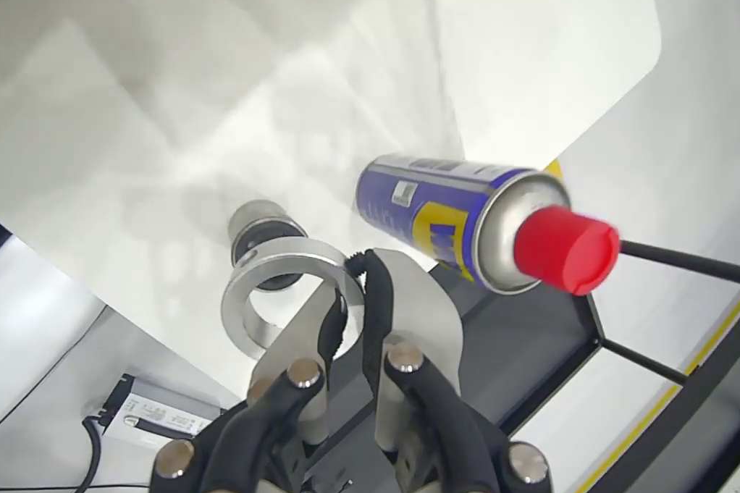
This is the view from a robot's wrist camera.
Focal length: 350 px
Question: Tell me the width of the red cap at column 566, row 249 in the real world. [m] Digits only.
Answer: 0.041

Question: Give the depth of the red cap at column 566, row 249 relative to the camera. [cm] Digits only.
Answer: 13.4

